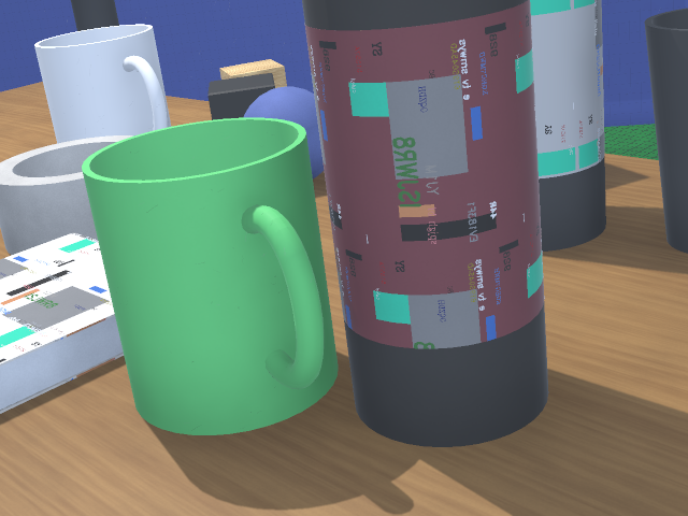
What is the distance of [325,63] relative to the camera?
319 mm

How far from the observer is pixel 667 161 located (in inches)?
18.77

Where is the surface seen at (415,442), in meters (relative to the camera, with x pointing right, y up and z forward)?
(0.026, -0.067, 0.355)

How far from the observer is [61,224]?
580mm

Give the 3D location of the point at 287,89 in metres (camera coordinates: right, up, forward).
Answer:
(-0.038, 0.112, 0.650)

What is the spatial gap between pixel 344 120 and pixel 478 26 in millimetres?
53

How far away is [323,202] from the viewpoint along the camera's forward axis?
631mm

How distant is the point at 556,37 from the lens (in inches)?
18.53

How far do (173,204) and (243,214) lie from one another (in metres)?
0.025

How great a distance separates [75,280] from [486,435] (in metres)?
0.240

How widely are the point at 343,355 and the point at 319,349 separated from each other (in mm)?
90

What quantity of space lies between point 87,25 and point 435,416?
2.368ft

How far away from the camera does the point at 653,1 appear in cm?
277.4

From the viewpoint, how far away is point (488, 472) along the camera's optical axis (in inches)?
13.20

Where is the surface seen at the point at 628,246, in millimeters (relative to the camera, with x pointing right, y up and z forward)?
(146, 6, 504)

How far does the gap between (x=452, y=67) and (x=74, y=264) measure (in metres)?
0.282

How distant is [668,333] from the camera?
412 millimetres

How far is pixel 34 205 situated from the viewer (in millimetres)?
577
